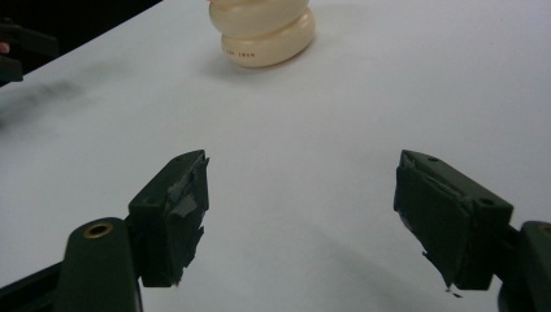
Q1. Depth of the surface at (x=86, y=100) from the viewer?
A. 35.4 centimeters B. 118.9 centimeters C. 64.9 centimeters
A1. A

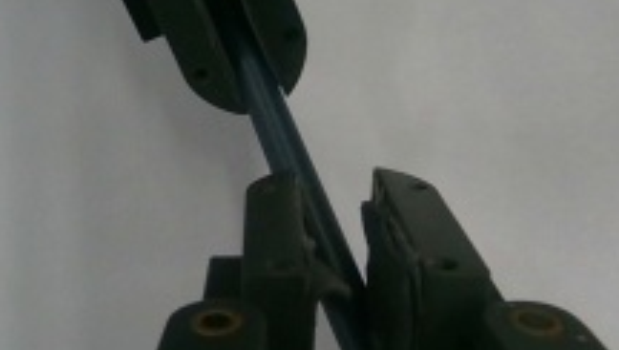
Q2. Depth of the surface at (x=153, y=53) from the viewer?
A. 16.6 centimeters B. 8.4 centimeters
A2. A

